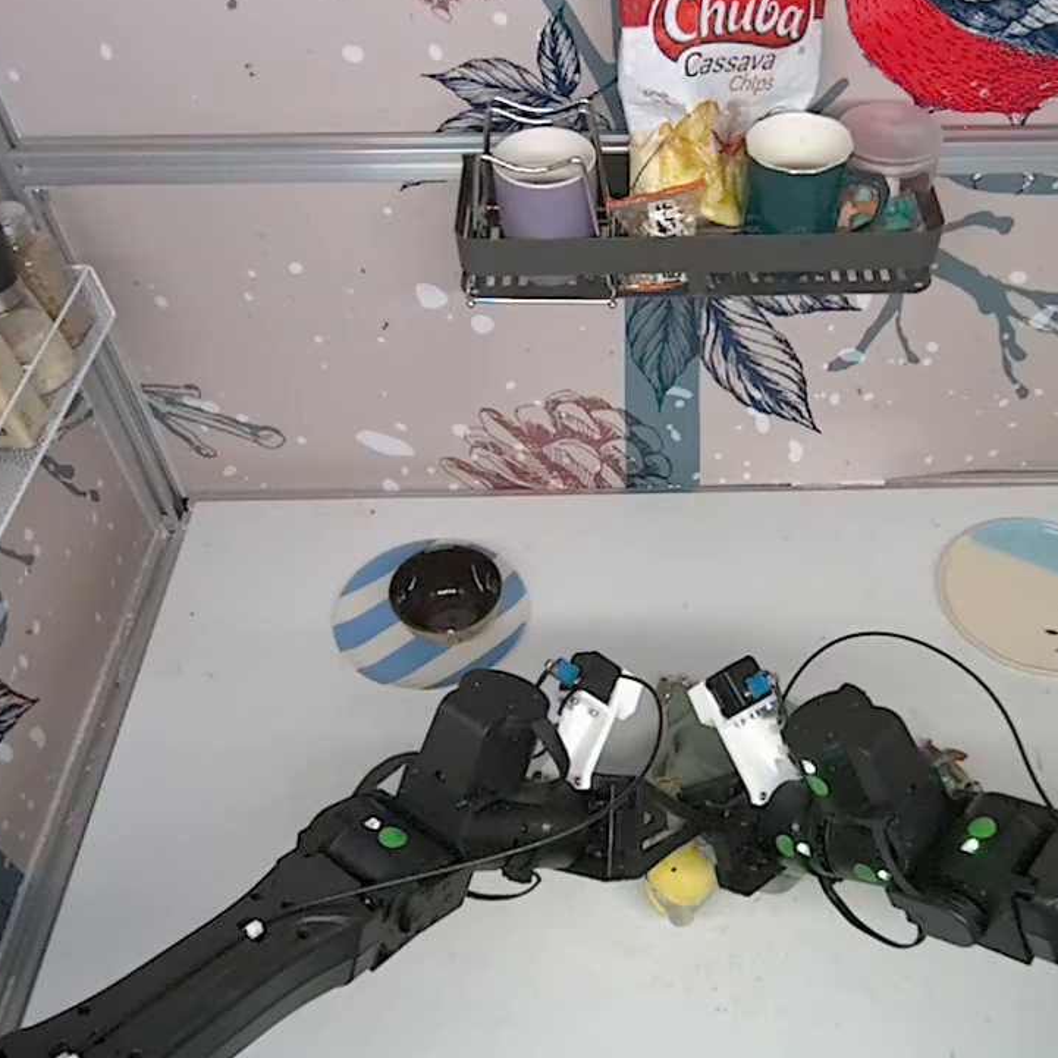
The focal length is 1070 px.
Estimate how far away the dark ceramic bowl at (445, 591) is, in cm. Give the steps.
Opposite edges: (385, 591), (505, 591)
Physical span ≈ 12.0 cm
Span in the image = 505 - 385 = 120 px
Distance = focal length · physical span / span in the image = 1070 · 12.0 / 120 = 107.0 cm
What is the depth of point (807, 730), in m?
0.633
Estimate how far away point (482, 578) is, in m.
1.074
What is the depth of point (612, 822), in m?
0.678
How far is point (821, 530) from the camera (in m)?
1.200
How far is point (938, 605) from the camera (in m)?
1.128
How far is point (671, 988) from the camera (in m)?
0.870
